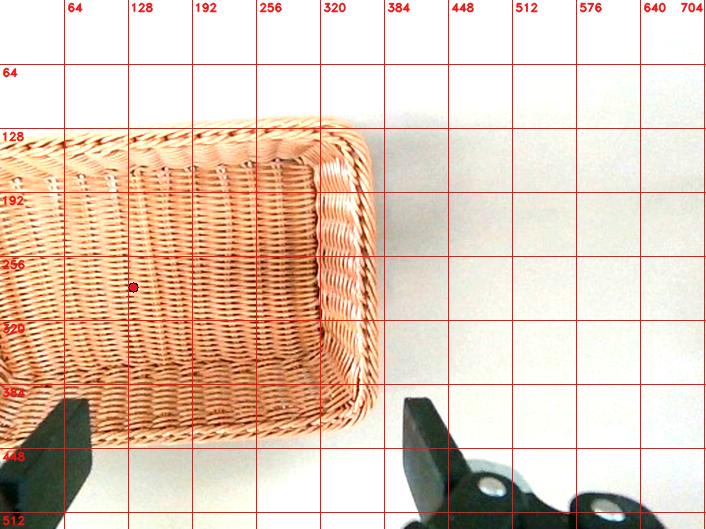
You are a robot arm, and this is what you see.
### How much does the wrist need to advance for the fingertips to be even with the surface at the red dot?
~263 mm

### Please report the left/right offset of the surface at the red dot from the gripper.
109 mm to the left

